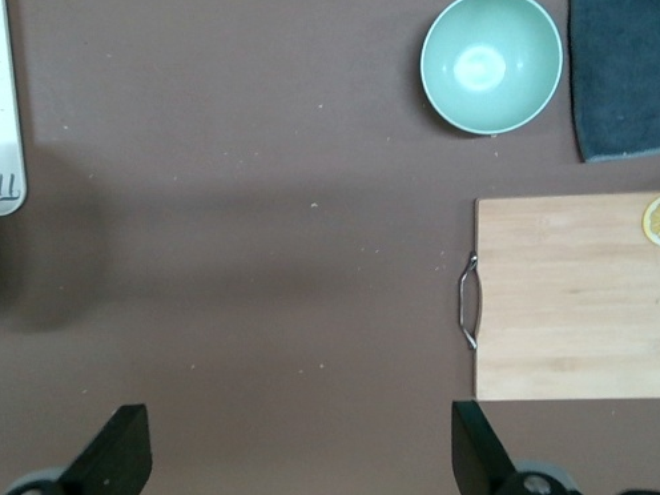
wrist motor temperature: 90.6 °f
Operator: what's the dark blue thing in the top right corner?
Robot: a cloth or towel
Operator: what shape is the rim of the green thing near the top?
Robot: round, like a circle
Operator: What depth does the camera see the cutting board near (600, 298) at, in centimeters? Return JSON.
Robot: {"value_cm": 57.2}
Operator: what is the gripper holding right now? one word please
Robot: nothing
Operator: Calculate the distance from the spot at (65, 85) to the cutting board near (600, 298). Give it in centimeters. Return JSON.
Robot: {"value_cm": 64.1}
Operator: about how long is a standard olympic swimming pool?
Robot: 50 meters
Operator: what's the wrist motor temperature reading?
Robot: 90.6 °f
